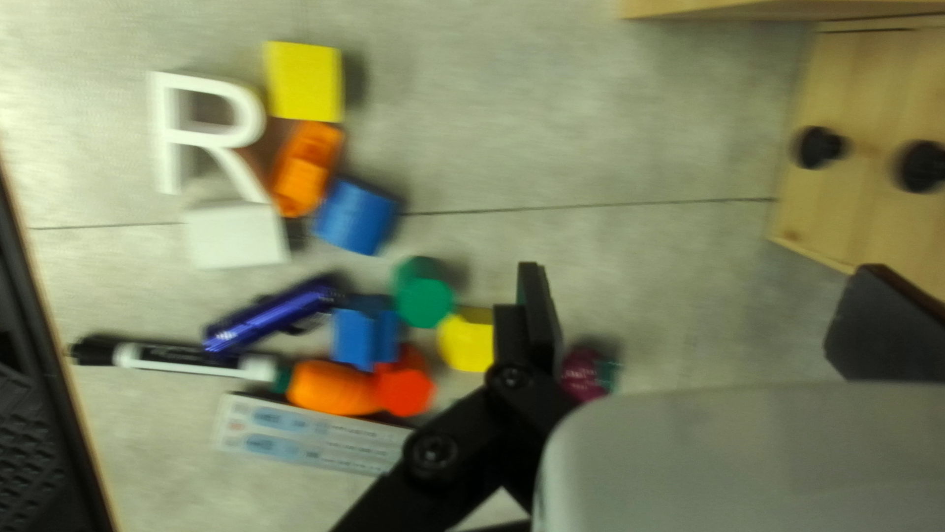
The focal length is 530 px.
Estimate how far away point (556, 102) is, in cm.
36.3
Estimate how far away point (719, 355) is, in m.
0.485
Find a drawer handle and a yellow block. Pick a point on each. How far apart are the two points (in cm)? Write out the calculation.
Drawer handle: pixel (822, 145), depth ≈ 36.6 cm
Yellow block: pixel (303, 65), depth ≈ 28.5 cm
Gap across the image ≈ 33.6 cm
Depth gap = 36.6 − 28.5 = 8.1 cm
Straight-line distance = √(gap across the image² + depth gap²) = √(33.6² + 8.1²) = 34.6 cm
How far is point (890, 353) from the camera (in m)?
0.129
